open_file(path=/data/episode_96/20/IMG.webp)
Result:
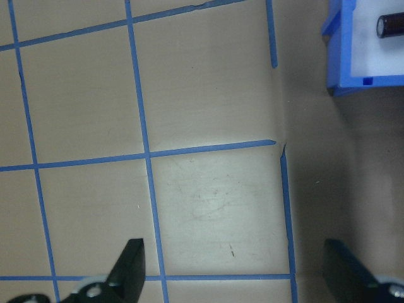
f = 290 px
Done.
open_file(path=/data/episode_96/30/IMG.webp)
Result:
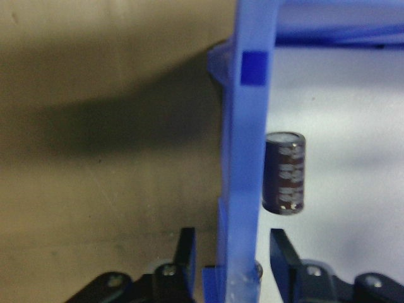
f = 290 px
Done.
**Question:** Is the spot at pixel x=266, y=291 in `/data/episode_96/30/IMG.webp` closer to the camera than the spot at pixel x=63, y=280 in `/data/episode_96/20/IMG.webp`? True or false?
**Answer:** True.

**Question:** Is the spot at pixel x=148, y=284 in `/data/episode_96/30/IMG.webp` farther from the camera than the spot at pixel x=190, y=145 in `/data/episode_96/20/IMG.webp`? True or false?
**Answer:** False.

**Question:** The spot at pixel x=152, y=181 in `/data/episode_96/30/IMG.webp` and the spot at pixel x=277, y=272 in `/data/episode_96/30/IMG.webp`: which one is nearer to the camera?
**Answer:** The spot at pixel x=277, y=272 in `/data/episode_96/30/IMG.webp`.

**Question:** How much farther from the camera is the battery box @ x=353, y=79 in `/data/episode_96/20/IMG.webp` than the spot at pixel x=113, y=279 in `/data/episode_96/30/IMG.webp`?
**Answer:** 0.234 meters.

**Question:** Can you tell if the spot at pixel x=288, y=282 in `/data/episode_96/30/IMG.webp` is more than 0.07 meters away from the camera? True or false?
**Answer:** True.

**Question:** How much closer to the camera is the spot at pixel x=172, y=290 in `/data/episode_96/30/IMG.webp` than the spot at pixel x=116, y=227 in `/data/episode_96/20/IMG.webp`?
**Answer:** 0.473 meters.

